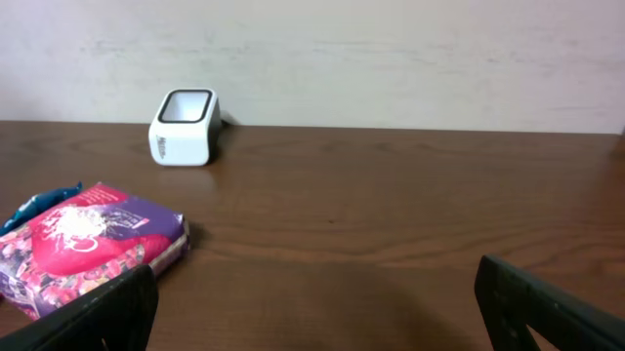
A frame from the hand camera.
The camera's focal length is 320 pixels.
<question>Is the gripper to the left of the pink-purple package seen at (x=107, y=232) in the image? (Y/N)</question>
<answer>N</answer>
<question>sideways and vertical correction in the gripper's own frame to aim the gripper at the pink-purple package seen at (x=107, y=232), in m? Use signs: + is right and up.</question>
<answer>-0.172, -0.085</answer>
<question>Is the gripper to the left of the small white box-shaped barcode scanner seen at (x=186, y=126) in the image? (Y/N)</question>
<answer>N</answer>
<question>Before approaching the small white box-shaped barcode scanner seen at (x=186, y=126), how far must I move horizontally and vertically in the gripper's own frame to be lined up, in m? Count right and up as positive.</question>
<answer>-0.183, -0.057</answer>
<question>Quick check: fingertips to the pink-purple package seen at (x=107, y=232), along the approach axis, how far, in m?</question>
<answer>0.149</answer>
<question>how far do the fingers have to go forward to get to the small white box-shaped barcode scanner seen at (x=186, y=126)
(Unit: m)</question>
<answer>0.377</answer>
